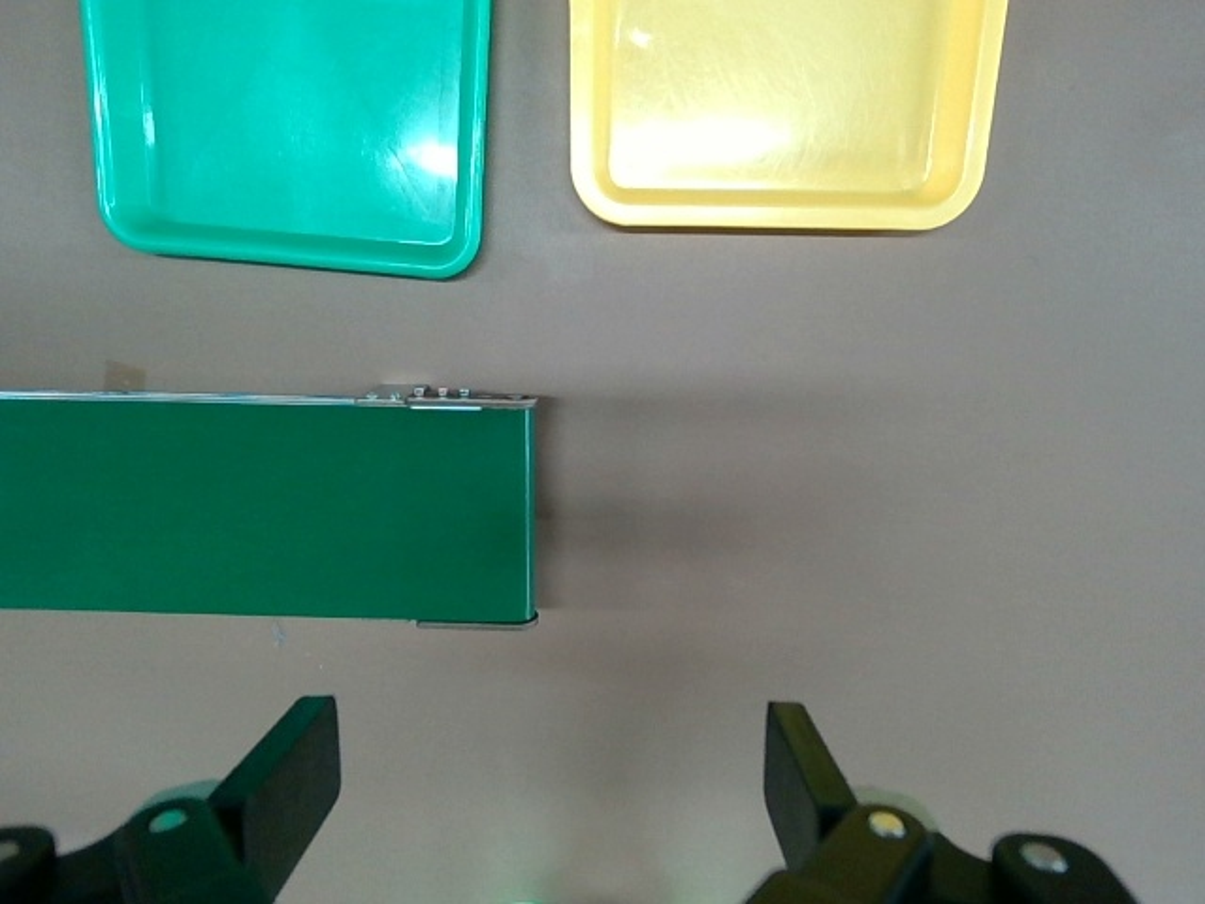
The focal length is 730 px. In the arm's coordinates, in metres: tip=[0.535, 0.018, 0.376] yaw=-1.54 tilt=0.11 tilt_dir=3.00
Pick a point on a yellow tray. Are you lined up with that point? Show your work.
Yellow tray: pixel (750, 113)
Where the gripper would land: (596, 421)
Error right in the picture ≈ 0.105 m
Error up in the picture ≈ 0.207 m
Picture right, in the arm's axes = (cos(yaw), sin(yaw)) = (cos(-1.54), sin(-1.54)) = (0.031, -1.000)
Picture up, in the arm's axes = (-sin(yaw), cos(yaw)) = (1.000, 0.031)
Move = error right × picture right + error up × picture up = 0.105 × (0.031, -1.000) + 0.207 × (1.000, 0.031) = (0.210, -0.099) m
New position = tip + move = (0.535, 0.018) + (0.210, -0.099) = (0.745, -0.081) m
Distance to move = √(0.210² + (-0.099)²) = 0.232 m
Lined up (within 0.02 m)? 0.232 ≥ 0.02, so no
